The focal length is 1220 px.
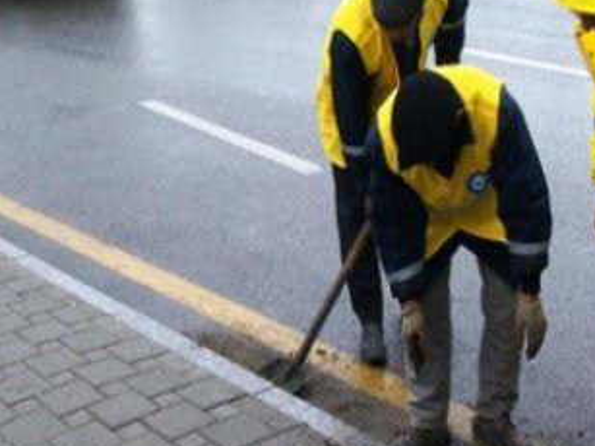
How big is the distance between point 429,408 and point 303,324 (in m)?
1.40

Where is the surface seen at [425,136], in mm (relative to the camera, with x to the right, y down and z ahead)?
(367, -248, 3507)

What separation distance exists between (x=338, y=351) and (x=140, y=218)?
2277mm

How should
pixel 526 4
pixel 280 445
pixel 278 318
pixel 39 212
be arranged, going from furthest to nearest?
pixel 526 4, pixel 39 212, pixel 278 318, pixel 280 445

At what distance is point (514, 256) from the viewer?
376 cm

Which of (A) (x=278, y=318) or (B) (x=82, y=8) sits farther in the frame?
(B) (x=82, y=8)

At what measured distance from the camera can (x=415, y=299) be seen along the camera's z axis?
12.8 feet

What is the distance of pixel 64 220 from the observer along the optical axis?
7104 mm

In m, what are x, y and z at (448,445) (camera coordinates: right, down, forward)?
(0.52, 0.76, 4.27)

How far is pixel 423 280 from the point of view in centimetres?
394

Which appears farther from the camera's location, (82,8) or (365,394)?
(82,8)

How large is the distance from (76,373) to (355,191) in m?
1.30

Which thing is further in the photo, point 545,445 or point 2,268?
point 2,268

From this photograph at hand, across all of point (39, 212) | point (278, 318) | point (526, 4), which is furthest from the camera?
point (526, 4)

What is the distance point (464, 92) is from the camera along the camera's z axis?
3717mm

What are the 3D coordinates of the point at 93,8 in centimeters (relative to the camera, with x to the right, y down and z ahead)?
(-276, -291, 1643)

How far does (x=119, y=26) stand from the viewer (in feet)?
47.7

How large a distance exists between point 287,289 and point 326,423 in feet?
5.48

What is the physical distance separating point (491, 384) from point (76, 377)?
1.61 metres

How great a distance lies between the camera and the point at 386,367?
4.98 metres

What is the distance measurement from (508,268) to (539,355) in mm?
1114

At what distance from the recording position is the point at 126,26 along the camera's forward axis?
47.5ft

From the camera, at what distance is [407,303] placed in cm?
390
